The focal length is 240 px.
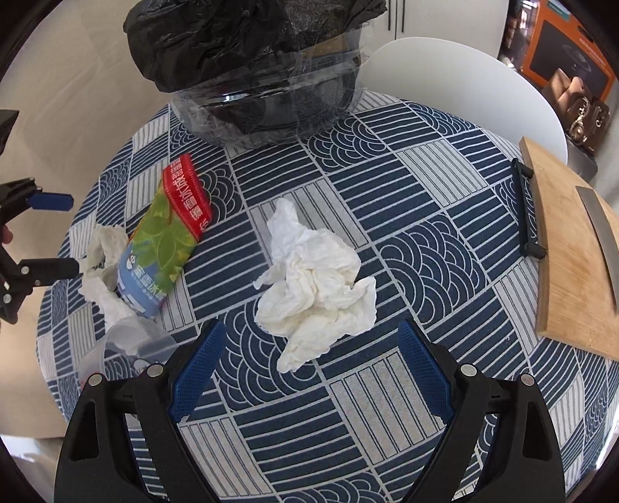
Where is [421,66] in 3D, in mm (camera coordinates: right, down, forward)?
(193, -324, 273)

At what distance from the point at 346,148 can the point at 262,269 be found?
5.49 inches

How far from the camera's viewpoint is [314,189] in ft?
0.649

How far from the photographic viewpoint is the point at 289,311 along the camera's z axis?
5.11 inches

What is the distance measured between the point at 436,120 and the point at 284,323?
0.904ft

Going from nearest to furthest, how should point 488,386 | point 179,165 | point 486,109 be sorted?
point 488,386 → point 179,165 → point 486,109

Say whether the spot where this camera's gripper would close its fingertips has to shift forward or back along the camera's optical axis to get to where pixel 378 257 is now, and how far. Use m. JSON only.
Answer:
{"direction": "forward", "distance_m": 0.039}

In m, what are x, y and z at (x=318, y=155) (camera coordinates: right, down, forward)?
(0.009, -0.097, 0.213)

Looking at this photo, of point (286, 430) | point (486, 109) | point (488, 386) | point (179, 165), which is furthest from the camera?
point (486, 109)

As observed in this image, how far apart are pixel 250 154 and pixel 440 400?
0.252 metres

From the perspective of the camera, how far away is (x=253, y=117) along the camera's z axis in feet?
0.570

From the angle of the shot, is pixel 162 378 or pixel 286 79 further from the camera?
pixel 286 79

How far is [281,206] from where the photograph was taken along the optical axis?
0.169 meters

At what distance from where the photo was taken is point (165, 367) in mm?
68

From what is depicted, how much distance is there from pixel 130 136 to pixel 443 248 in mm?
698

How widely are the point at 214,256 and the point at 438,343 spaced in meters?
0.183

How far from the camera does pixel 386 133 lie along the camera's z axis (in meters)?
0.217

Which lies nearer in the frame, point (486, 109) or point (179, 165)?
point (179, 165)

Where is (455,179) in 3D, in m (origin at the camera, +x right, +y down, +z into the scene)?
(0.140, -0.074, 0.187)

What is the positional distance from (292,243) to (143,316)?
135 millimetres

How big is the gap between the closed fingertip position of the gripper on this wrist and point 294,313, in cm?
1.0

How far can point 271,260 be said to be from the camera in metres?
0.178

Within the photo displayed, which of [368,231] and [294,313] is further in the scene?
[368,231]

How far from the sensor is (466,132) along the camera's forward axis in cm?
21.0

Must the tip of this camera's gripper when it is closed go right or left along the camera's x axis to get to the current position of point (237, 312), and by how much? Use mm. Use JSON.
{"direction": "left", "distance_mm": 53}

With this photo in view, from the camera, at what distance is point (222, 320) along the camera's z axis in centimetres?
16.4

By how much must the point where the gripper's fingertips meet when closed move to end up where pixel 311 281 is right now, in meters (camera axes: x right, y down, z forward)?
(0.001, -0.023, 0.002)
